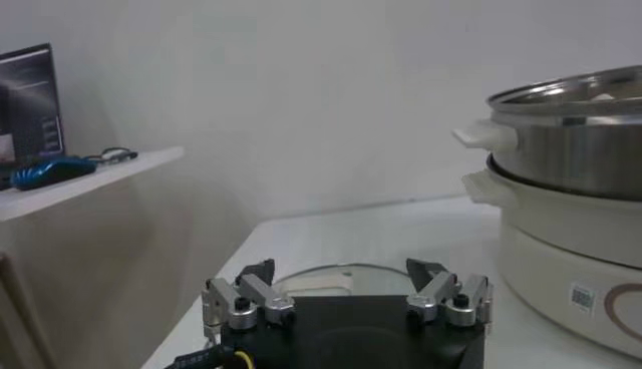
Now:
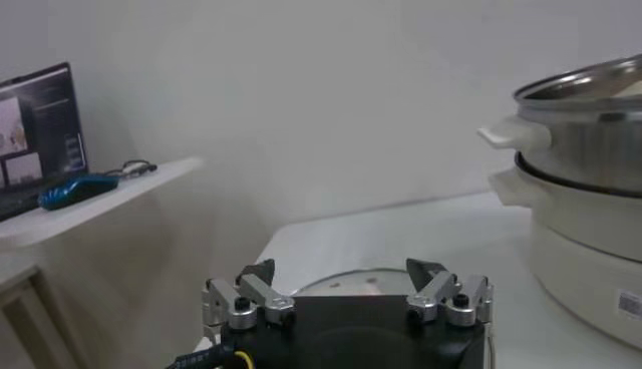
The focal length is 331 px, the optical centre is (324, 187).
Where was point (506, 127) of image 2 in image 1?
[477, 129]
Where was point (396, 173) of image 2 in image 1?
[377, 174]
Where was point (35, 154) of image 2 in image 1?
[8, 136]
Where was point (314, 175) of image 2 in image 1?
[296, 172]
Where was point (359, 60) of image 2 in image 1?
[346, 61]
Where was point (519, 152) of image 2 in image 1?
[491, 155]
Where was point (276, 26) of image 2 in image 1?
[266, 22]
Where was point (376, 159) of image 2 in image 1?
[358, 159]
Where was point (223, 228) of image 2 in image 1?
[202, 221]
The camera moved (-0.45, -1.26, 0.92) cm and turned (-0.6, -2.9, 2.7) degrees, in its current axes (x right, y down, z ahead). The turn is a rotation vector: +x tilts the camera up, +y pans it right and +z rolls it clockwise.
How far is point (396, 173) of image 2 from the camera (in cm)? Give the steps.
Match in image 1: (377, 174)
Lens distortion: small
Without the rotation = (377, 174) rotated by (0.6, 2.9, -2.7) degrees = (394, 167)
Shift in y = 167 - 173 = -6 px, too small to triangulate
Depth by eye ≈ 69.0 cm
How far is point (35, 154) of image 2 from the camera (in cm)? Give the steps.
Match in image 1: (8, 136)
Lens distortion: small
Without the rotation = (8, 136) rotated by (0.6, 2.9, -2.7) degrees = (36, 149)
Shift in y = 149 - 154 = -5 px, too small to triangulate
Depth by eye ≈ 72.3 cm
